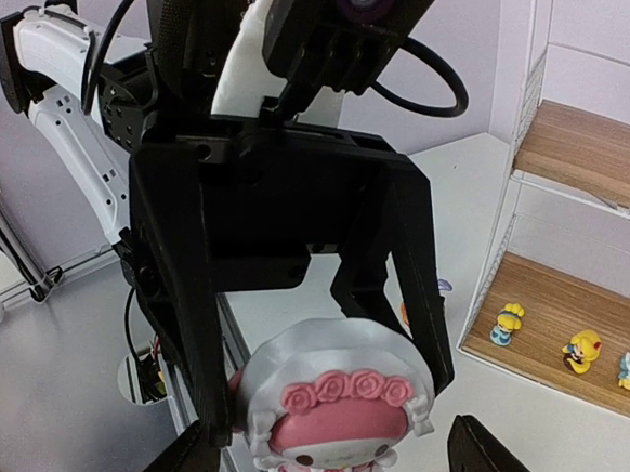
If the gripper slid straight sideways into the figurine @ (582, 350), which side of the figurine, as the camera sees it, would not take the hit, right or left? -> Right.
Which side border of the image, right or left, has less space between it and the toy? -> Right.
